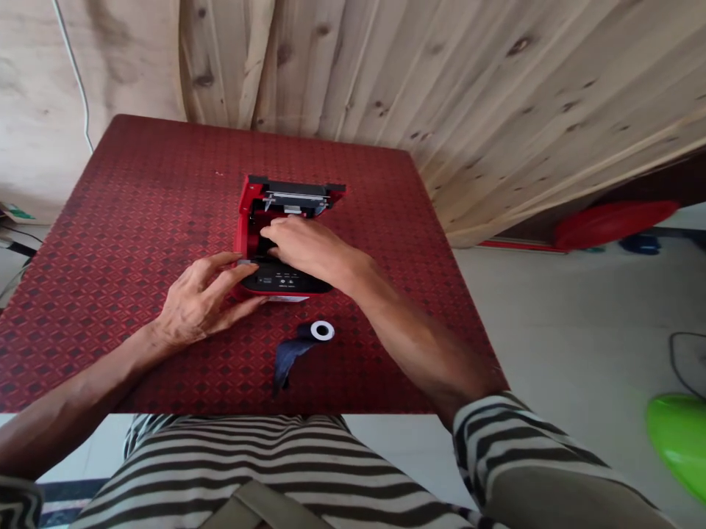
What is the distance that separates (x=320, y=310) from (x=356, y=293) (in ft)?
0.50

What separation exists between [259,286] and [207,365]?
0.16 metres

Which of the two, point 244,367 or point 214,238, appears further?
point 214,238

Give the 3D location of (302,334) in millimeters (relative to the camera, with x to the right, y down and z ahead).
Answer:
(-68, 137, 351)

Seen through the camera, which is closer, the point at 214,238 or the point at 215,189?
the point at 214,238

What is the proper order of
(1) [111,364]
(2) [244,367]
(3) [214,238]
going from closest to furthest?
1. (1) [111,364]
2. (2) [244,367]
3. (3) [214,238]

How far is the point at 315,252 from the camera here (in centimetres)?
25.1

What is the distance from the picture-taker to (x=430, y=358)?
0.28m

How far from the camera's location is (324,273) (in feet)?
0.82

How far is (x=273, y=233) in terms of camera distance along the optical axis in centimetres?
26.2

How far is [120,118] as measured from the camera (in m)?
0.34

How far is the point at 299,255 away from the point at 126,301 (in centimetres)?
25.7

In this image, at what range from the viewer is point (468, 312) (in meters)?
0.53

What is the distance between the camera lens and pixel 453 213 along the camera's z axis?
1.32 metres

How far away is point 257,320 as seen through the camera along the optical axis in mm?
325

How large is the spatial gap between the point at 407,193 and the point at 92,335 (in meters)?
0.68

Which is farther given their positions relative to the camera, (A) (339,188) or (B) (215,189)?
(B) (215,189)

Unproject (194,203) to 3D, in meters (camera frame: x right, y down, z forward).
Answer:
(-0.263, -0.148, 0.354)

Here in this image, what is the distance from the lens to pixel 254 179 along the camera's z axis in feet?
0.80

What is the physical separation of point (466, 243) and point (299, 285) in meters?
1.56

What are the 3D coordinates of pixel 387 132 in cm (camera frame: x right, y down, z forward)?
(9.2, -50.4, 78.1)

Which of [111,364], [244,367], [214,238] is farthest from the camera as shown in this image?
[214,238]

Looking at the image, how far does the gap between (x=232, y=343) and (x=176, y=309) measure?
0.13 m
